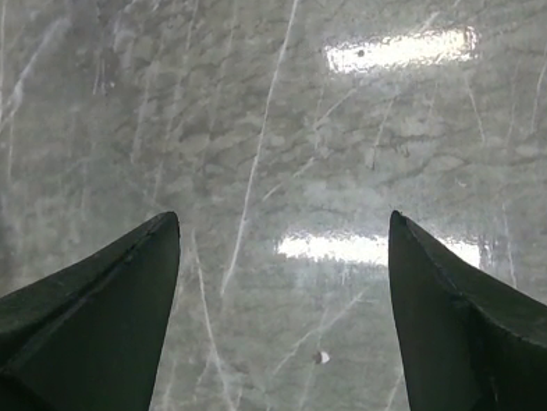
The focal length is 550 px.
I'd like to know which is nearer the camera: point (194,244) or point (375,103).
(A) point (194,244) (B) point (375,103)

B

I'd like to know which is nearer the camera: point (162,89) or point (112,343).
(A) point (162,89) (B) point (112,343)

B

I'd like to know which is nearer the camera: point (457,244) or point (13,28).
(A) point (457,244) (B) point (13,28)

A

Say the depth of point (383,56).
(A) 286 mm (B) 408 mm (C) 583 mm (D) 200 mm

A

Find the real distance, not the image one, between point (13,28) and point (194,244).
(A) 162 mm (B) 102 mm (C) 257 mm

C

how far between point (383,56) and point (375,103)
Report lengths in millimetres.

26 mm

